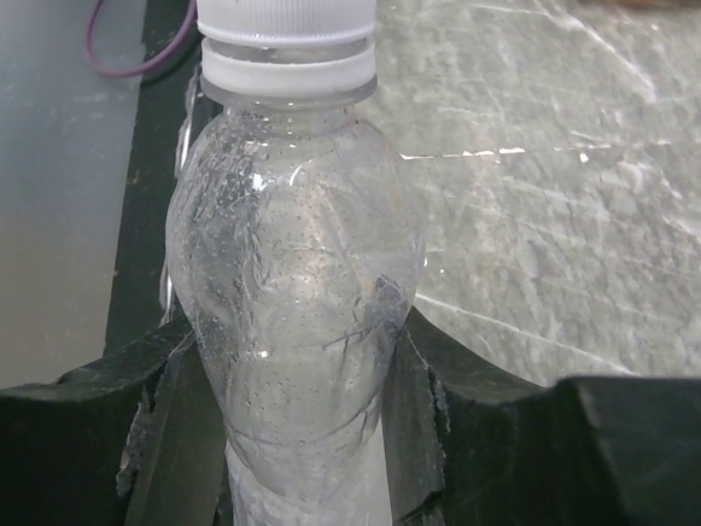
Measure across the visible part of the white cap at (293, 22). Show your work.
Actual span ≈ 2.8 cm
Opposite edges: (198, 22), (374, 22)
Span in pixels = 374 - 198 = 176 px
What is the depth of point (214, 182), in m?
0.083
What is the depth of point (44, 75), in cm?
47.5
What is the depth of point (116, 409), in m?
0.061
